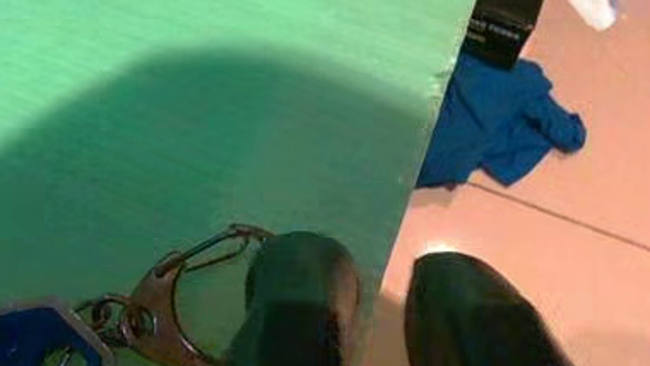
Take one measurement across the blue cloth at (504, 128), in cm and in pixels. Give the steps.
Actual span ~ 13.6 cm
Opposite edges: (499, 179), (512, 69)
Span in the image = sqrt((512 - 499)**2 + (179 - 69)**2) = 111 px
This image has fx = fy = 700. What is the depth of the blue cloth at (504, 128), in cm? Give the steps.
Depth = focal length * actual span / span in the image = 700 * 13.6 / 111 = 85.8 cm
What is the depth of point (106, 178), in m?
0.127
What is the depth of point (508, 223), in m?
0.824
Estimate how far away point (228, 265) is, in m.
0.122
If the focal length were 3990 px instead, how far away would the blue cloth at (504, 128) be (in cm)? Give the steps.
Depth = focal length * actual span / span in the image = 3990 * 13.6 / 111 = 488.9 cm
